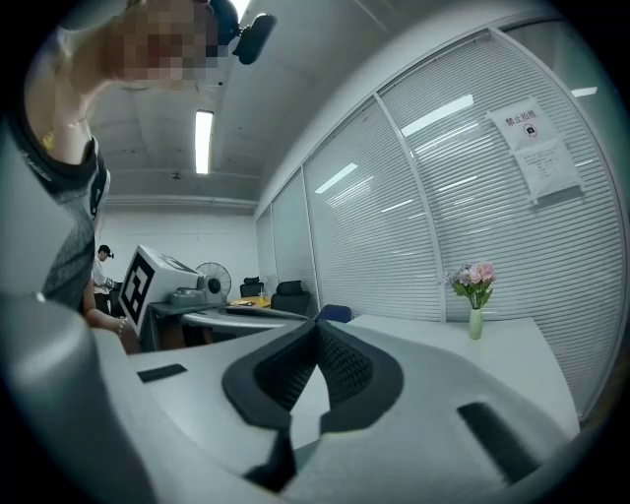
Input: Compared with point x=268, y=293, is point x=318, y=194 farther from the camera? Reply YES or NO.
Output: NO
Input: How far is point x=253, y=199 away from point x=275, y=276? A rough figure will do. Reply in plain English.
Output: approx 2.2 m
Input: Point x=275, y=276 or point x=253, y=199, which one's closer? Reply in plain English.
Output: Point x=275, y=276 is closer.
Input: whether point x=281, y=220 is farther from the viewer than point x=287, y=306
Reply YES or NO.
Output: YES
